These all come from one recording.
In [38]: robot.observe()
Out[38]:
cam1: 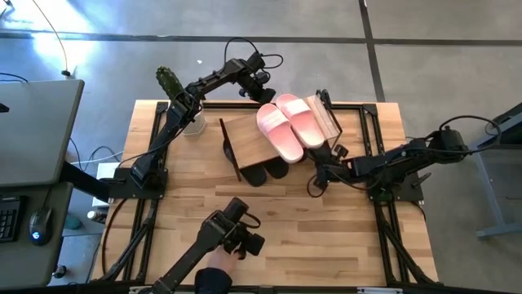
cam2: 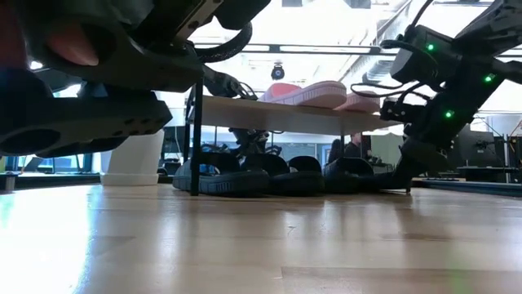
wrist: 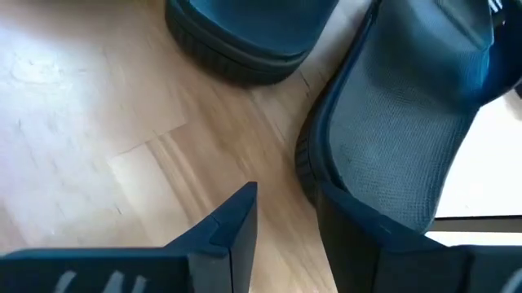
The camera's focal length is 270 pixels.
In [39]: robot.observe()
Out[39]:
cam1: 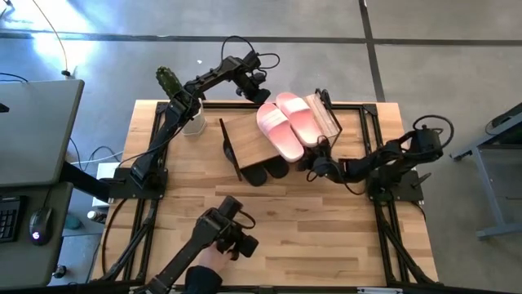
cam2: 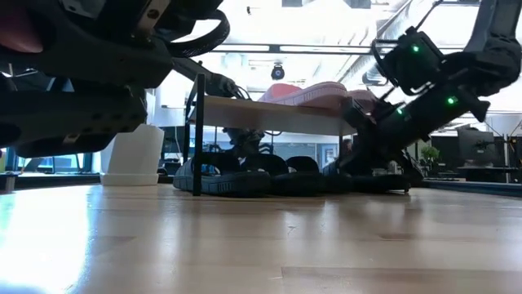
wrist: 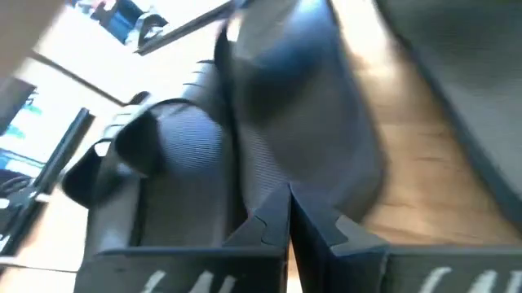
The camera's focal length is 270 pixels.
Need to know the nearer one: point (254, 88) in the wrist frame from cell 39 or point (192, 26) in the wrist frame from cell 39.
point (254, 88) in the wrist frame from cell 39
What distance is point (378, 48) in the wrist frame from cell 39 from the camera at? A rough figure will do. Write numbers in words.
seventeen centimetres
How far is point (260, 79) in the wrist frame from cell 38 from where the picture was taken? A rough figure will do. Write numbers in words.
fourteen centimetres
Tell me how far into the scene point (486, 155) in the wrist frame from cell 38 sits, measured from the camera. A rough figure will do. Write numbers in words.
twenty-one centimetres
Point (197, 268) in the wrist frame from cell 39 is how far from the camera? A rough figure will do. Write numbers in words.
four centimetres
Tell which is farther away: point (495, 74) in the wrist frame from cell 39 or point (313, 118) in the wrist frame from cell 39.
point (313, 118) in the wrist frame from cell 39
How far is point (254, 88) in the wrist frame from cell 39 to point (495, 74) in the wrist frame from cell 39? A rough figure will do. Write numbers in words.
thirteen centimetres
